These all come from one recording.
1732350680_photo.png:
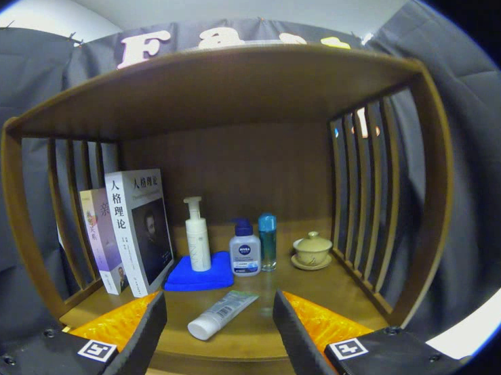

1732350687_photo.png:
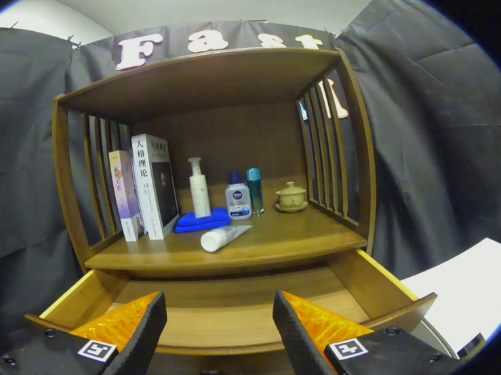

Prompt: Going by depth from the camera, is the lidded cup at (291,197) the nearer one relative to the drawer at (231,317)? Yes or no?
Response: no

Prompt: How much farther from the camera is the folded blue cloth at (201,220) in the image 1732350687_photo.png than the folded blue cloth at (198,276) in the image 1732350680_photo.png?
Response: 124 millimetres

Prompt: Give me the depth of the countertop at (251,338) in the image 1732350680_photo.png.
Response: ~235 millimetres

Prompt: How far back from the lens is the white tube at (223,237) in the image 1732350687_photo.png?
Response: ~374 millimetres

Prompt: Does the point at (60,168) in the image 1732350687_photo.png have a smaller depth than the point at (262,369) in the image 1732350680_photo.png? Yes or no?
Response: no

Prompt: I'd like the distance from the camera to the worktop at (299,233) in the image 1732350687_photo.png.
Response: ~421 millimetres

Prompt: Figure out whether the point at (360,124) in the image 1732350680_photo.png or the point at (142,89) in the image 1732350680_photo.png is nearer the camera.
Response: the point at (142,89) in the image 1732350680_photo.png

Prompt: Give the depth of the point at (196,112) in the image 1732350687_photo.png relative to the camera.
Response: ~647 millimetres

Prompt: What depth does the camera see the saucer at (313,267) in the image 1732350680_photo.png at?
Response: ~415 millimetres

